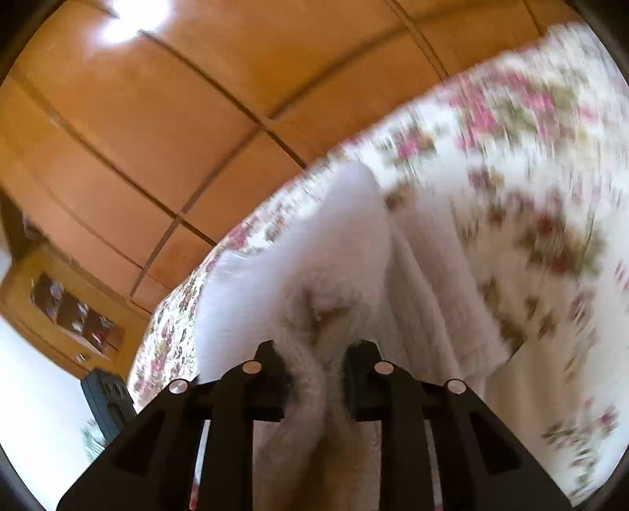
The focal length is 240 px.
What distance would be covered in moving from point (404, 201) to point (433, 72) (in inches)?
15.23

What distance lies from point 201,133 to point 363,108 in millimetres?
366

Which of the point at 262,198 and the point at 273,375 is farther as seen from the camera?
the point at 262,198

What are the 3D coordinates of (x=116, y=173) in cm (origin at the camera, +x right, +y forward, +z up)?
(-58.0, 49.3, 26.6)

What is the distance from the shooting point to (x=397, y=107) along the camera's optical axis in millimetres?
409

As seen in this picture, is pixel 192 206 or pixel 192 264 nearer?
pixel 192 206

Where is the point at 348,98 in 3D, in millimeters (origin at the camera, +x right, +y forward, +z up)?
(69, 403, 336)

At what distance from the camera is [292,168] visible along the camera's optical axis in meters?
0.533

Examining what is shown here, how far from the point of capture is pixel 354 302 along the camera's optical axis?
11.0 cm

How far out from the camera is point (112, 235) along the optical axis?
67.1 centimetres

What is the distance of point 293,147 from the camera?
1.621 feet

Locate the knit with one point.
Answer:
(315, 256)

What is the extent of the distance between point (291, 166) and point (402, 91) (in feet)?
1.005

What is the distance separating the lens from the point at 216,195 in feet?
1.924

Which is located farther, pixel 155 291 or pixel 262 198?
pixel 155 291

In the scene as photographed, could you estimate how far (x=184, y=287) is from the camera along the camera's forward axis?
2.123 feet

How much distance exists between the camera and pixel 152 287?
0.913m

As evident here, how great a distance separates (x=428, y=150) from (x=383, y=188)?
2.98 inches
